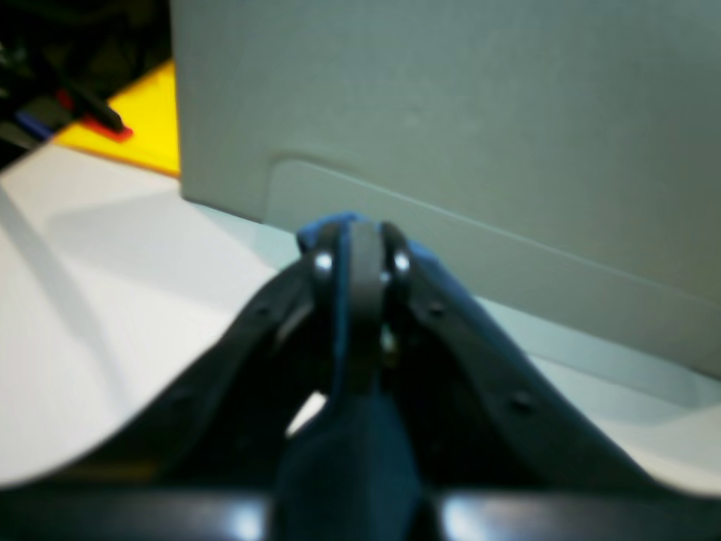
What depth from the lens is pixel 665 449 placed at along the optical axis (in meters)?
0.422

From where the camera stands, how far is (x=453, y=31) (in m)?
0.338

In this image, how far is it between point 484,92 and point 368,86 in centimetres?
10.2

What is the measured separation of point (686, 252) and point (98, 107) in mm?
726

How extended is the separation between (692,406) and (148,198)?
0.681m

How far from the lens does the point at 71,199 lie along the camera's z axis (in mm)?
451

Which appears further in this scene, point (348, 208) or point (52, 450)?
point (348, 208)

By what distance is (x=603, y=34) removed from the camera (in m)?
0.323

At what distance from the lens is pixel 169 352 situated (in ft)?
1.151

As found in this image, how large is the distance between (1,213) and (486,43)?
0.501 m

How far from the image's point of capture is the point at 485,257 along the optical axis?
462 mm

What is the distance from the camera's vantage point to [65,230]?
1.371 ft

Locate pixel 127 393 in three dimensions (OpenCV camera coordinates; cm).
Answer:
(-18.6, 9.8, 31.8)

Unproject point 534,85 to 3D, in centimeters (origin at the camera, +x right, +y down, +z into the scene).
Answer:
(14.8, -15.8, 35.2)

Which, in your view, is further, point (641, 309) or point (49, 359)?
point (641, 309)

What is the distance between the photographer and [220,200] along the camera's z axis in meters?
0.477

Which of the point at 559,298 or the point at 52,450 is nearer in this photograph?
the point at 52,450

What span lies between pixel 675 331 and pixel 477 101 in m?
0.369

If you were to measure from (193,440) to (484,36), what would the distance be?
1.230 ft

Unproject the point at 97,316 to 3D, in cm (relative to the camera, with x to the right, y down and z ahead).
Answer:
(-23.6, 4.1, 35.7)

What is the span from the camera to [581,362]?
47.7 centimetres
